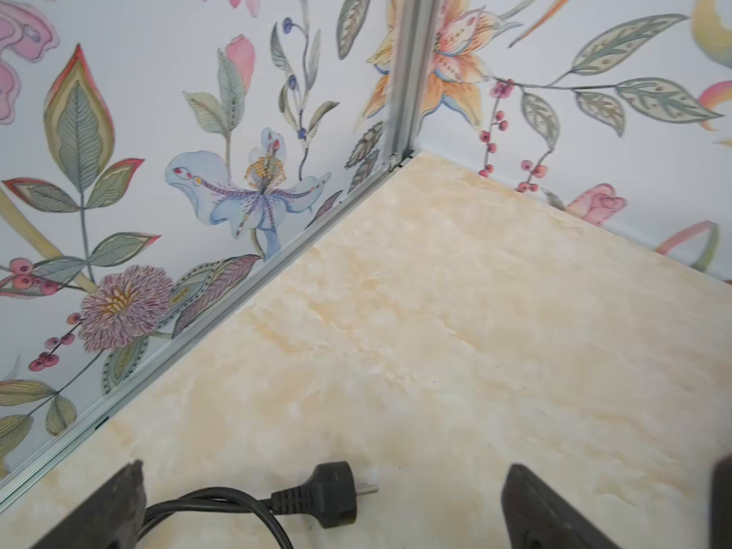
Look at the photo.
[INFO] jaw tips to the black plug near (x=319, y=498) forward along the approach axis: 9.3 cm
